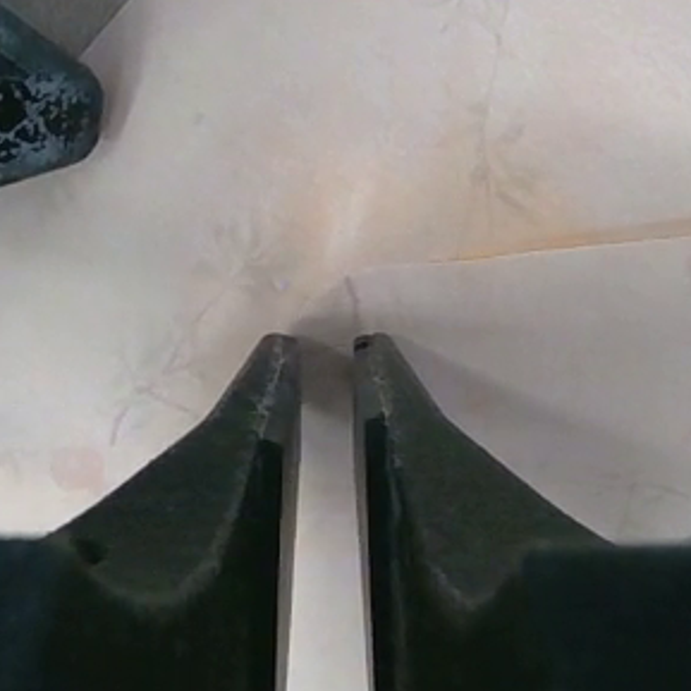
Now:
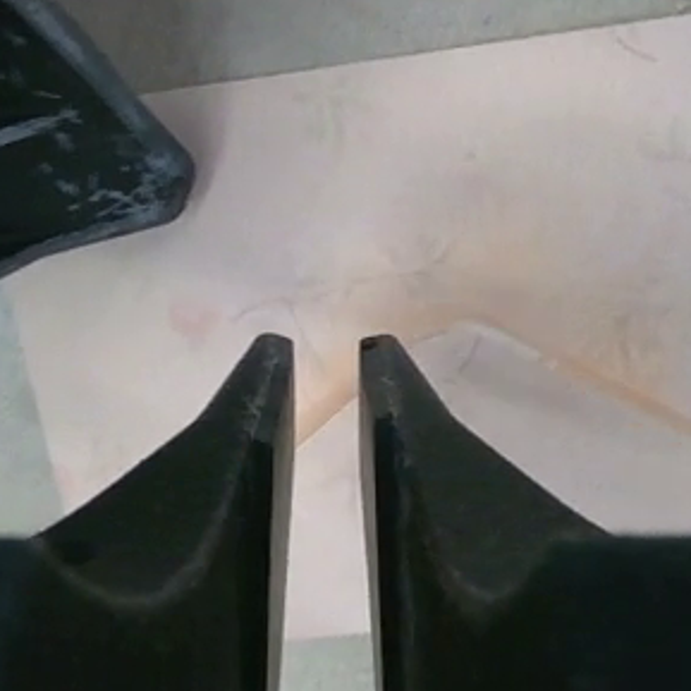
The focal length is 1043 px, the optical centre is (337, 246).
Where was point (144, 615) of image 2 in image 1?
on the gripper
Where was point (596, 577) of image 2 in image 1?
on the gripper
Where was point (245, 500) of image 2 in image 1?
on the gripper
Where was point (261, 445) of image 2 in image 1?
on the gripper
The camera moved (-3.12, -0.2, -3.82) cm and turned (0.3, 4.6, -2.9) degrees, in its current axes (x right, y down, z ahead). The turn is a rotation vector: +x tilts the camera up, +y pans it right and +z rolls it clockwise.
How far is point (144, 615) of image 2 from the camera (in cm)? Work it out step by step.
In image 1: it moves with the camera, so can't triangulate
Depth by eye ≈ 4.5 cm
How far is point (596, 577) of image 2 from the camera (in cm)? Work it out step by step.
In image 1: it moves with the camera, so can't triangulate
Depth by eye ≈ 3.5 cm
